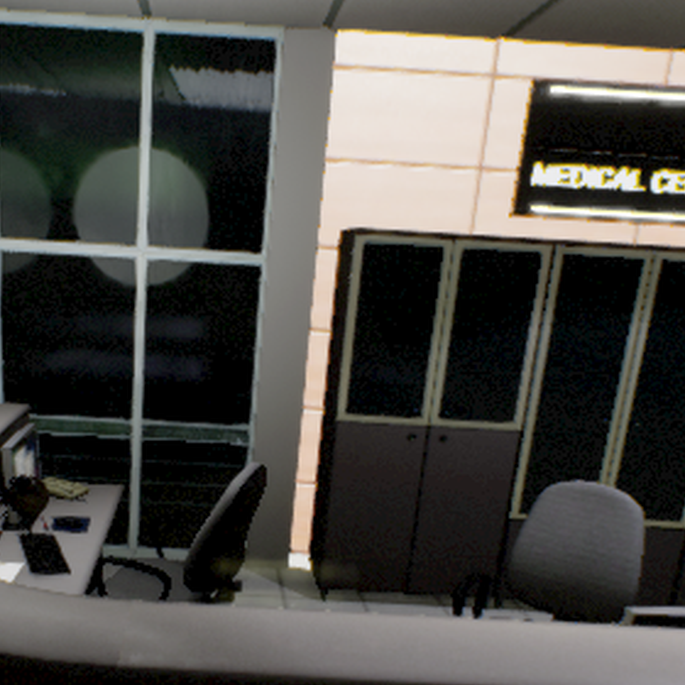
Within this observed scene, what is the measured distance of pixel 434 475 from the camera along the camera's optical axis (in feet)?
15.5

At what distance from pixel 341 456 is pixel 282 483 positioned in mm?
677

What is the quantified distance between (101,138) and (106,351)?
1257 mm

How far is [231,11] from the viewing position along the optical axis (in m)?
4.52

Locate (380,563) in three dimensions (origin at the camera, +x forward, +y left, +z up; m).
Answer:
(4.73, -0.22, -1.38)

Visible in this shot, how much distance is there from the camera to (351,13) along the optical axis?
455cm

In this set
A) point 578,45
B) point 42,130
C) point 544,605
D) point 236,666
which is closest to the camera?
point 236,666

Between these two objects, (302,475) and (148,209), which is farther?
(302,475)

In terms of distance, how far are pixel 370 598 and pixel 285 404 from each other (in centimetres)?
135

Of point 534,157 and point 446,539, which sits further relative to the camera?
point 534,157

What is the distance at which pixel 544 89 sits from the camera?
5081mm

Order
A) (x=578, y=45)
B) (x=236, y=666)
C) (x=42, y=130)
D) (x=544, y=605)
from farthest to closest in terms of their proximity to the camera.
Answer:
(x=578, y=45) → (x=42, y=130) → (x=544, y=605) → (x=236, y=666)

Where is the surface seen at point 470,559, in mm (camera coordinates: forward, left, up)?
(4822, -760, -1353)

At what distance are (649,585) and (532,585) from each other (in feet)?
6.54

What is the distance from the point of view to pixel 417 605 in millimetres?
4837

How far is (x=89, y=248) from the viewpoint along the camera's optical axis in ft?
15.7

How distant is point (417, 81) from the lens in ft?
16.5

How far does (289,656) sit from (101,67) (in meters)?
4.05

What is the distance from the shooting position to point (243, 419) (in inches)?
200

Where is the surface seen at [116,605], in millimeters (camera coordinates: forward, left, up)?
(1781, 555, -647)

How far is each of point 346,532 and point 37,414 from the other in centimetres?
213

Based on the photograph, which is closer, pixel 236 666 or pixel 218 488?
pixel 236 666

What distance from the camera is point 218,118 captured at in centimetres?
488
